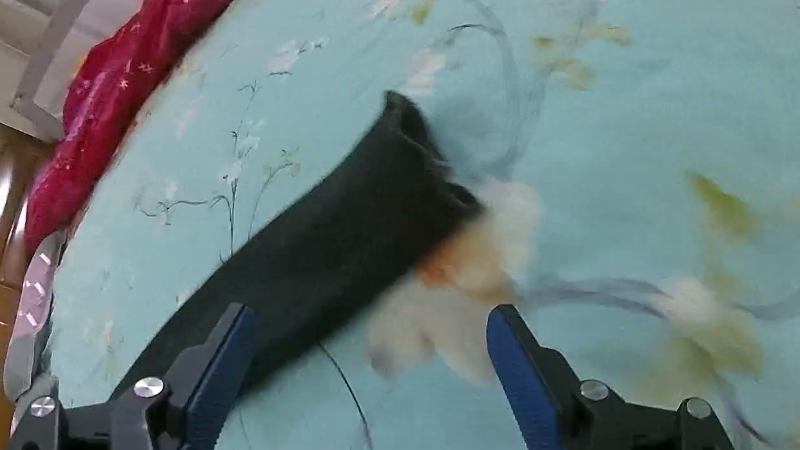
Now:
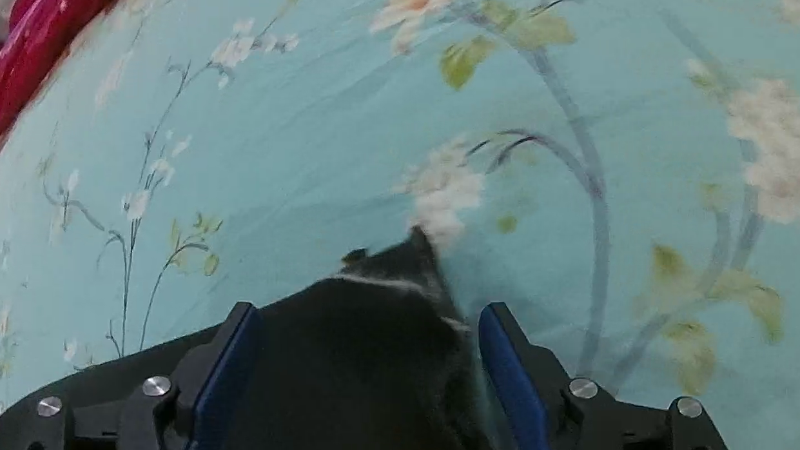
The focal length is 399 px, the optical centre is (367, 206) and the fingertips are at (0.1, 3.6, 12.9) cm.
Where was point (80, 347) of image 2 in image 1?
[192, 289]
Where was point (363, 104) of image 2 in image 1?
[374, 51]
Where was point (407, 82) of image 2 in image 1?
[395, 32]
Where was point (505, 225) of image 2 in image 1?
[457, 67]
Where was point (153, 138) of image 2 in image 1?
[238, 130]
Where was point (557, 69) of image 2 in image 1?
out of view
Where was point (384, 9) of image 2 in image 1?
[377, 3]
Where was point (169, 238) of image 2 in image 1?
[262, 174]
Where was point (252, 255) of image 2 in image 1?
[325, 149]
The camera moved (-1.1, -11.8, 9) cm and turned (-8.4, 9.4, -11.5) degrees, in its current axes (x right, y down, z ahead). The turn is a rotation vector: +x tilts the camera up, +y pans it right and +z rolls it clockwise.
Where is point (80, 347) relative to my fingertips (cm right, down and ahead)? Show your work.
In image 1: (192, 289)
Lens distortion: too large to triangulate
Depth: about 22.9 cm
Right of the camera: about -21.7 cm
Down from the camera: about 10.6 cm
From the fingertips = (right, down, depth) - fingertips = (-21.7, 10.6, 22.9) - (0.1, 3.6, 12.9) = (-21.8, 7.0, 10.0) cm
Would closing now pinch that exact spot? no
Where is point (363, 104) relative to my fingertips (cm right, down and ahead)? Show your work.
In image 1: (374, 51)
Lens distortion: too large to triangulate
Depth: about 19.1 cm
Right of the camera = (x - centre x) * depth / focal length = (363 - 367) * 19.1 / 399 = -0.2 cm
Down from the camera = (y - centre y) * depth / focal length = (104 - 206) * 19.1 / 399 = -4.9 cm
From the fingertips = (right, down, depth) - fingertips = (-0.2, -4.9, 19.1) - (0.1, 3.6, 12.9) = (-0.3, -8.5, 6.2) cm
Would closing now pinch that exact spot? no
